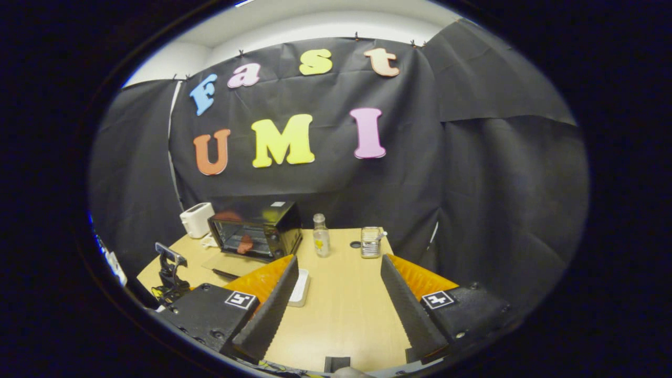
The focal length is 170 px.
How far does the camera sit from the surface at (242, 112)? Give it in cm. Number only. 78.5
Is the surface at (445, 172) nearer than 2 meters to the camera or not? Yes.
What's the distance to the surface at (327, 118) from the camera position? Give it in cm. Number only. 81.6
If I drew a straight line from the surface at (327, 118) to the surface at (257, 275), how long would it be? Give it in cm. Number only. 88.8
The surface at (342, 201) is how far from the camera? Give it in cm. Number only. 91.9
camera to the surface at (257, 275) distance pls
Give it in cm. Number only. 10.1
